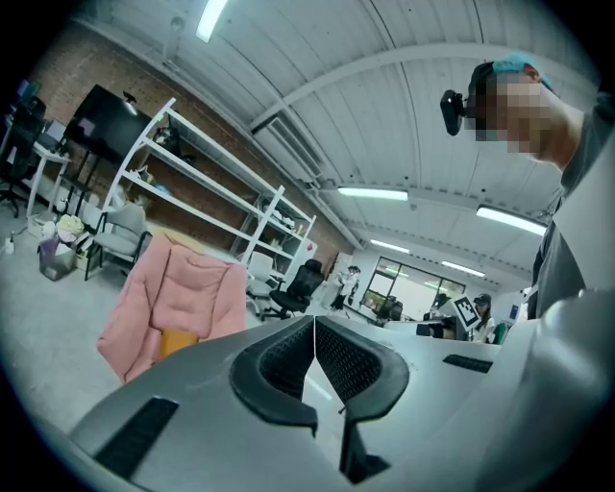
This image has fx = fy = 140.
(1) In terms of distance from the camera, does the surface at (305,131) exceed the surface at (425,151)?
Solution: Yes.
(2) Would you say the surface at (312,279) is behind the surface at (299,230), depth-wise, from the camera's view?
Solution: No.
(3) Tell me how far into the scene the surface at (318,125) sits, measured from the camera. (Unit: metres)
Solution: Close to 1.8 m.
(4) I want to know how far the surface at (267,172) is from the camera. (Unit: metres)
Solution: I'd say 2.8 m.
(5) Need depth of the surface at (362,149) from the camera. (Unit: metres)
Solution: Depth: 2.0 m.
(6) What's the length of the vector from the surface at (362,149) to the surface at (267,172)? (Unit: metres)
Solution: Roughly 1.9 m in a straight line.
